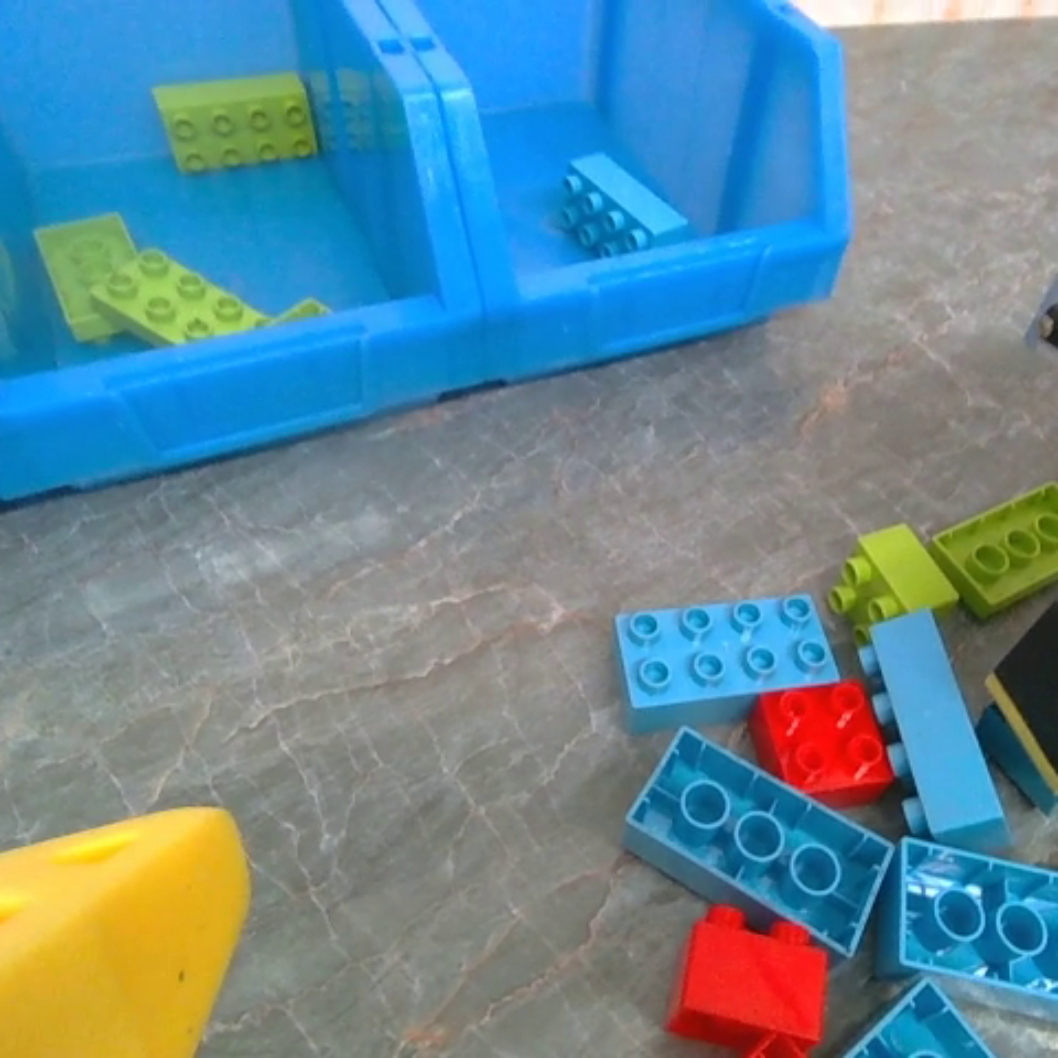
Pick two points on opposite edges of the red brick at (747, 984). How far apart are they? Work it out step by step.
Real size ≈ 3.3 cm
Edge pixels: (681, 968), (825, 1003)
Size in the image = sqrt((825 - 681)^2 + (1003 - 968)^2) = 148 px
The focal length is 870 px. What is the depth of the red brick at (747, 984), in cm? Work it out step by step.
Depth = focal length * real size / size in the image = 870 * 3.3 / 148 = 19.4 cm
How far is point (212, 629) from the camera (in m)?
0.265
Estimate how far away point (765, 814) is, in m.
0.225
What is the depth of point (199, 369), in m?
0.259
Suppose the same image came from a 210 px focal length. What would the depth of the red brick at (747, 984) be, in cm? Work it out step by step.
Depth = focal length * real size / size in the image = 210 * 3.3 / 148 = 4.7 cm
